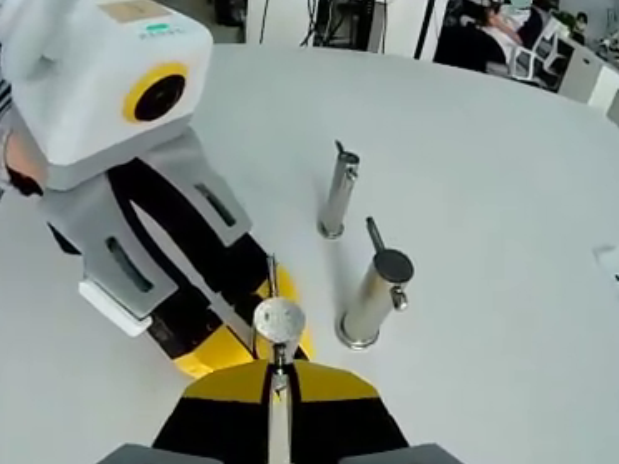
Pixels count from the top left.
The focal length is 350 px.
the point at (421, 93) depth: 45.3 cm
the point at (60, 83) z distance from camera: 8.4 cm
dist the point at (19, 113) to the point at (421, 75): 54.5 cm
more distant: the point at (133, 385) or the point at (19, 113): the point at (133, 385)
which farther the point at (496, 133) or the point at (385, 303): the point at (496, 133)
camera depth of the point at (421, 75): 50.7 cm
